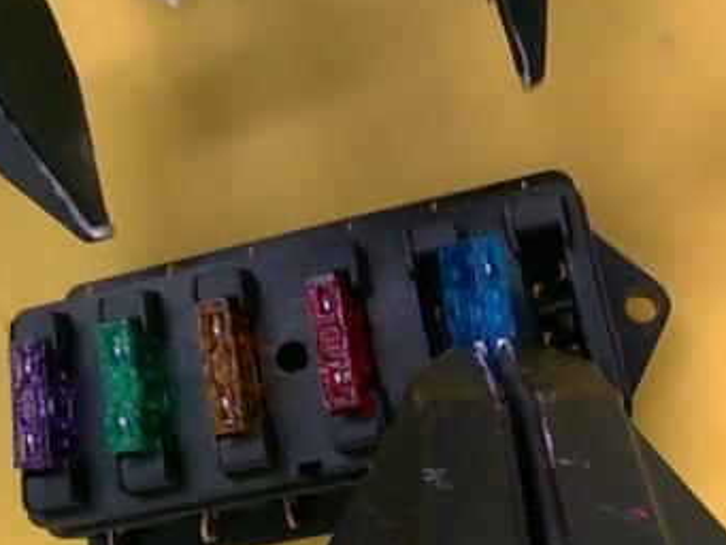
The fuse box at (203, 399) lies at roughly 12.4 centimetres from the camera.
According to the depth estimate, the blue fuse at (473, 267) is 11.7 centimetres from the camera.
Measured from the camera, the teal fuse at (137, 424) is 11.8 centimetres away.
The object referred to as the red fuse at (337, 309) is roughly 2.0 centimetres long.
